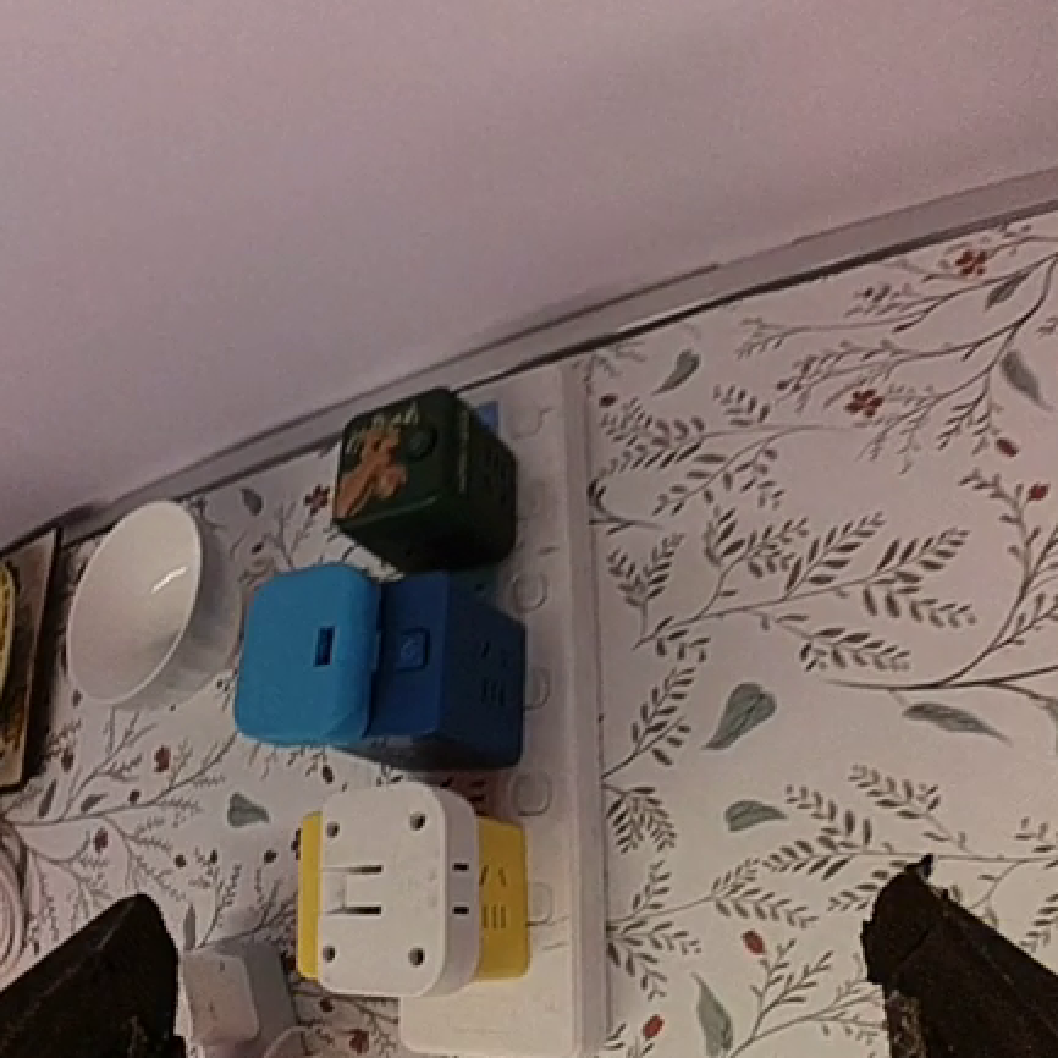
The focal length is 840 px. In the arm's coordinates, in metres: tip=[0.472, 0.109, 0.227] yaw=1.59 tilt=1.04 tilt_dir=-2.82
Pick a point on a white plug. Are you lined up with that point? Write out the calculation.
White plug: pixel (397, 844)
Where the gripper would land if it went straight down: (801, 935)
Error right in the image ≈ -0.095 m
Error up in the image ≈ 0.033 m
Image right, in the arm's axes = (cos(yaw), sin(yaw)) = (cos(1.59), sin(1.59)) = (-0.019, 1.000)
Image up, in the arm's axes = (-sin(yaw), cos(yaw)) = (-1.000, -0.019)
Move = error right * image right + error up * image up = -0.095 * (-0.019, 1.000) + 0.033 * (-1.000, -0.019) = (-0.031, -0.096) m
Goal = tip + move = (0.472, 0.109) + (-0.031, -0.096) = (0.441, 0.013) m
Length of the move = sqrt((-0.031)^2 + (-0.096)^2) = 0.101 m
Lined up (within 0.02 m)? 0.101 >= 0.02, so no
